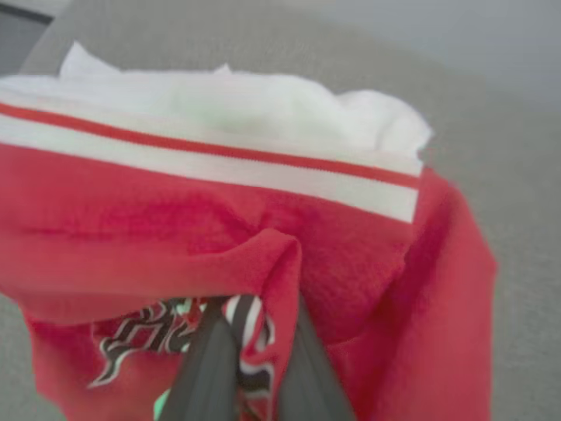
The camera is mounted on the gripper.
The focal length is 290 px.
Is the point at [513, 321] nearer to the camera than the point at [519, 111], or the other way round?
the point at [513, 321]
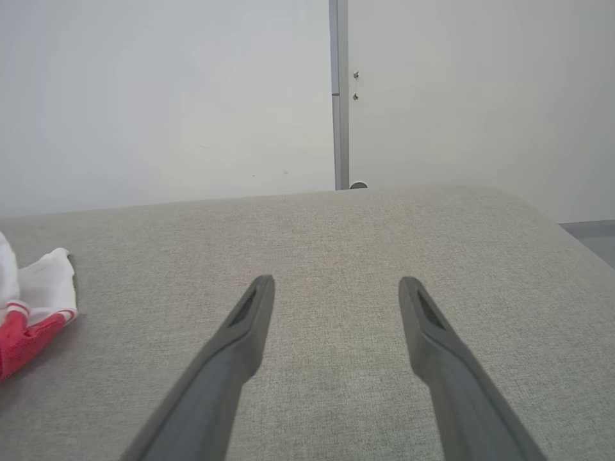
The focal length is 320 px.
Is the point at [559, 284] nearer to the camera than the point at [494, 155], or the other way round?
the point at [559, 284]
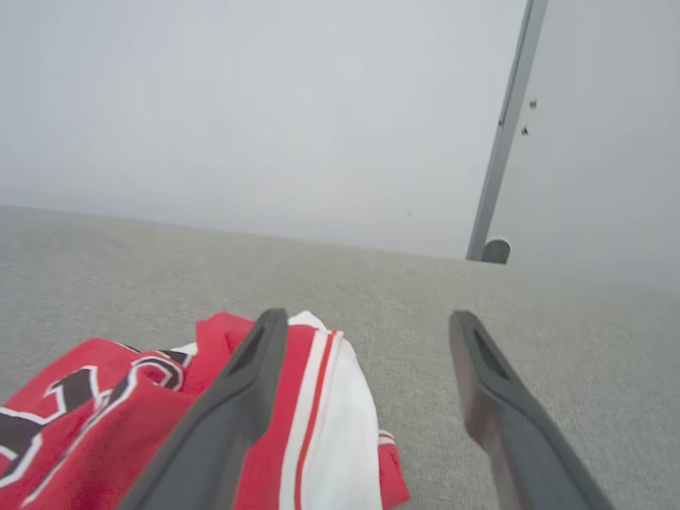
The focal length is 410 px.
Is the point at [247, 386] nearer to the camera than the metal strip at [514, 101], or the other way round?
the point at [247, 386]
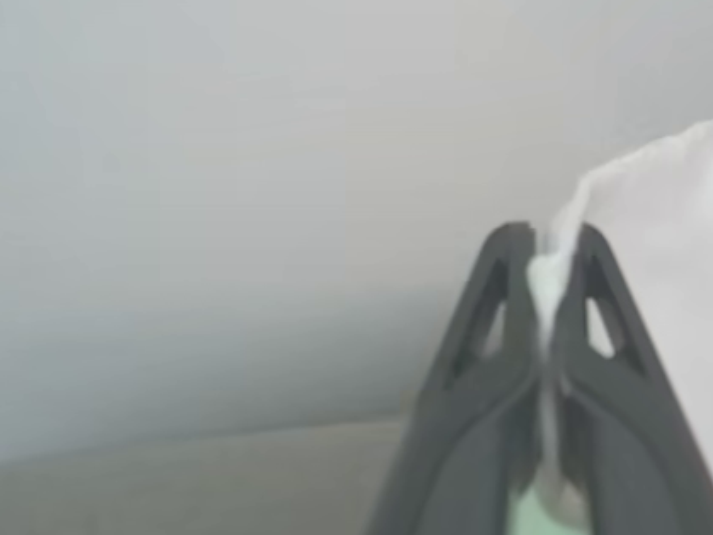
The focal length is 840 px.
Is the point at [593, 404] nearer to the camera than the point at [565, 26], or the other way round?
the point at [593, 404]
